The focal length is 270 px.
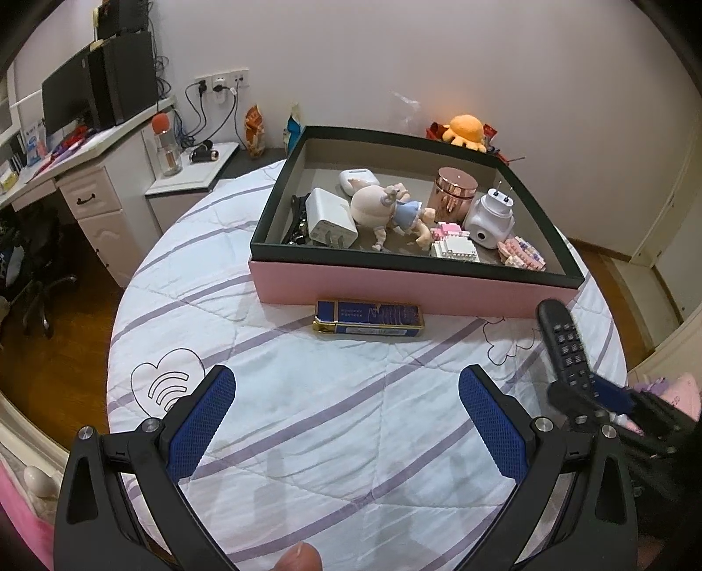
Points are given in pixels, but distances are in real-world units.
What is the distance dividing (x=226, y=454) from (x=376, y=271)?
0.15 meters

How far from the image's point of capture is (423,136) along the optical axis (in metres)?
1.04

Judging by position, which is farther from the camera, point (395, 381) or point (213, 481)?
point (395, 381)

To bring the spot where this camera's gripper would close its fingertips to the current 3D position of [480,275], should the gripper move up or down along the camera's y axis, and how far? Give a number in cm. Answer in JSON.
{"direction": "up", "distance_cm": 4.5}

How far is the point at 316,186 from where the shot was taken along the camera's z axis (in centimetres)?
30.8

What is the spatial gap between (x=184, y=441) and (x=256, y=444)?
0.09m

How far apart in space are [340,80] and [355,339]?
1.10 meters

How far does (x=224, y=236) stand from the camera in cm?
24.8

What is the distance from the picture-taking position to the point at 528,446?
5.5cm

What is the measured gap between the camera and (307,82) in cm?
85.8

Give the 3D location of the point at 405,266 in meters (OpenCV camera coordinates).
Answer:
(0.040, -0.015, 0.174)

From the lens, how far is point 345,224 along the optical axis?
226mm

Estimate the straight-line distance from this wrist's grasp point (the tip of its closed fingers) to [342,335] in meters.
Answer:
0.06

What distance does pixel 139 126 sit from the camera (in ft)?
2.16

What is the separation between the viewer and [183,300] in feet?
0.65

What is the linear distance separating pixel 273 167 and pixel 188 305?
236 millimetres

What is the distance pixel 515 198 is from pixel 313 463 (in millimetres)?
359

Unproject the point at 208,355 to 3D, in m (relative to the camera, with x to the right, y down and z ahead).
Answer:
(-0.097, 0.047, 0.172)

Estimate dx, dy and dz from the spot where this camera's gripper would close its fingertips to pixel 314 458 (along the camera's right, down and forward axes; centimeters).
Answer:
(-1.8, 6.6, 0.8)

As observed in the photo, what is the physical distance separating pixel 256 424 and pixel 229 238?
17.6cm

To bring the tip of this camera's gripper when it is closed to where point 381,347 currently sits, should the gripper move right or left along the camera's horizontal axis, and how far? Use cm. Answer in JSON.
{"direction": "right", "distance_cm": 2.7}

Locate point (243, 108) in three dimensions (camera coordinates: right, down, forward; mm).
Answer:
(-435, -780, 918)

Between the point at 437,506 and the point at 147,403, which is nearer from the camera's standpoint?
the point at 437,506

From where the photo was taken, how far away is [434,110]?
3.079ft

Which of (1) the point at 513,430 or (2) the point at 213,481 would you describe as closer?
(1) the point at 513,430

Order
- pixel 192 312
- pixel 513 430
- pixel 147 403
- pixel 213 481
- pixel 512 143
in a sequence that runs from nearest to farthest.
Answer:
1. pixel 513 430
2. pixel 213 481
3. pixel 147 403
4. pixel 192 312
5. pixel 512 143

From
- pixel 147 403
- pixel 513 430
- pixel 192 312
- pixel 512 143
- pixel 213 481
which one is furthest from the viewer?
pixel 512 143
